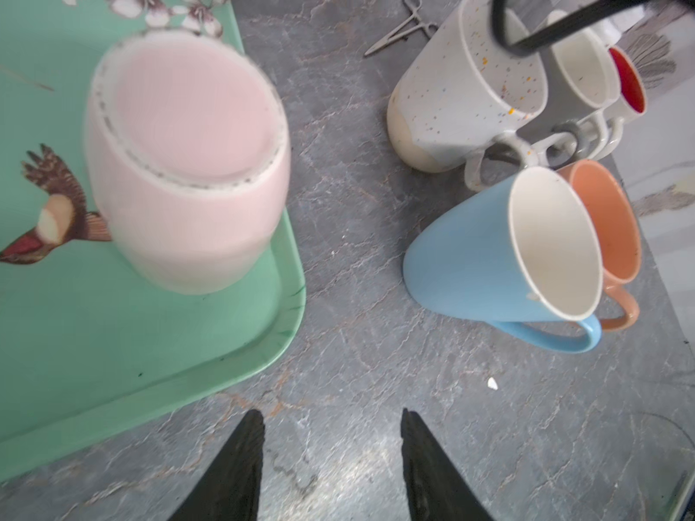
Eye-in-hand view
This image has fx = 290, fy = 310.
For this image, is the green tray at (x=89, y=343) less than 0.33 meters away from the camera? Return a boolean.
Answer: true
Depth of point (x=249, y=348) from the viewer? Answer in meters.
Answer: about 0.172 meters
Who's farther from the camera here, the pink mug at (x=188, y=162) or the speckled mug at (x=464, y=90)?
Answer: the speckled mug
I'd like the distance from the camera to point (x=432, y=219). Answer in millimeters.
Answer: about 271 millimeters
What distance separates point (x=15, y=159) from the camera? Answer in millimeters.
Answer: about 138 millimeters
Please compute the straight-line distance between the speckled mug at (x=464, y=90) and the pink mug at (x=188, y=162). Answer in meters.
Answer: about 0.178 meters
